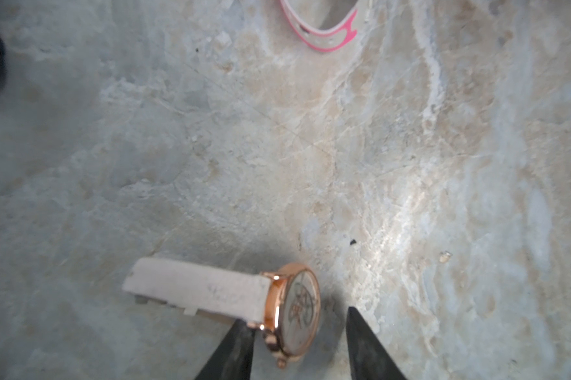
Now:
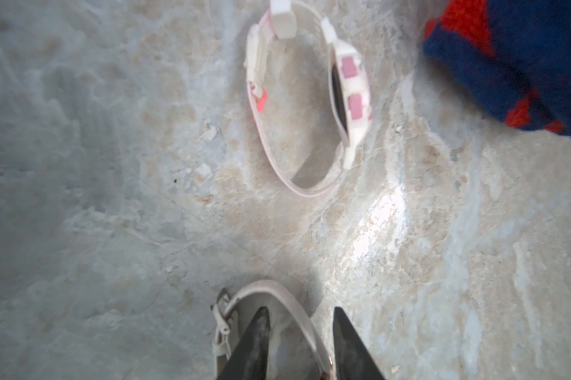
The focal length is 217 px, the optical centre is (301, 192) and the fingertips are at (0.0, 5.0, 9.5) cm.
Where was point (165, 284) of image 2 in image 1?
[191, 154]
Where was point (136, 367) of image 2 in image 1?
[167, 239]
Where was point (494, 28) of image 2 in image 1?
out of view
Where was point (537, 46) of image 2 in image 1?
out of view
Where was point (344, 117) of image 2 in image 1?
out of view
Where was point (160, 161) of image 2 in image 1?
[182, 31]
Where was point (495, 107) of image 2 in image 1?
out of view
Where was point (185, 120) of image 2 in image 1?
out of view
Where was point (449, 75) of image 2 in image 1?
out of view
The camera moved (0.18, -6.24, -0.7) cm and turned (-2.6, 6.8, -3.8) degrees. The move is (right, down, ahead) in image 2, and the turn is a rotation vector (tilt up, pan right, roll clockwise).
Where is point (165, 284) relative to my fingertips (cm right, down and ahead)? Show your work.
Same point in image 1: (191, 154)
Lens distortion: small
Without the rotation = (191, 154) rotated by (2.6, -6.8, 3.8) degrees = (158, 132)
Disparity in y = 132 - 284 = -152 px
Pixels from centre = 132 - 192 = -60 px
Depth = (focal length * move down - pixels from centre * move ahead) / disparity = (217 * (-6.24) - (-60) * (-0.7)) / (-152) = (-1354.08 - 42) / (-152) = -1396.08 / (-152) = 9.2 cm
Right of the camera ~ -5.7 cm
Down from the camera ~ 3.6 cm
Offset = (right, down, depth) - fingertips = (-5.7, 3.6, 9.2) - (0.0, 5.0, 9.5) = (-5.7, -1.4, -0.3) cm
Between the fingers? no
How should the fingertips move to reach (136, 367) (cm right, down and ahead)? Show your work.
Same point in image 1: (167, 239)
Lens distortion: small
Without the rotation = (167, 239) rotated by (2.6, -6.8, 3.8) degrees = (127, 222)
Disparity in y = 222 - 367 = -145 px
Pixels from centre = 222 - 192 = 30 px
Depth = (focal length * move down - pixels from centre * move ahead) / disparity = (217 * (-6.24) - 30 * (-0.7)) / (-145) = (-1354.08 - (-21)) / (-145) = -1333.08 / (-145) = 9.2 cm
Right of the camera ~ -7.0 cm
Down from the camera ~ 6.9 cm
Offset = (right, down, depth) - fingertips = (-7.0, 6.9, 9.2) - (0.0, 5.0, 9.5) = (-7.0, 1.9, -0.3) cm
Between the fingers? no
